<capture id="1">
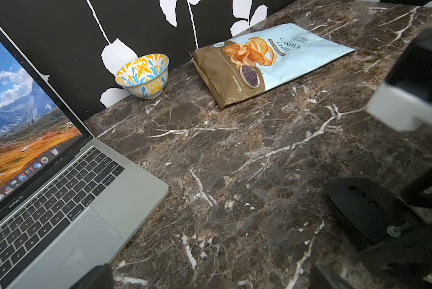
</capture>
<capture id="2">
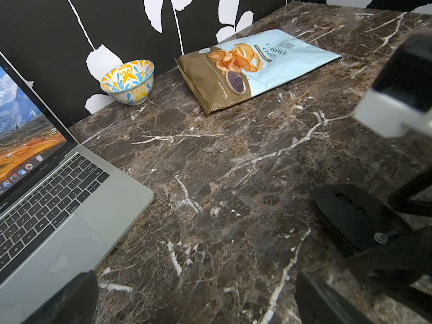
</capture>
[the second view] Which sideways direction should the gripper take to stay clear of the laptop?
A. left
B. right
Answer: B
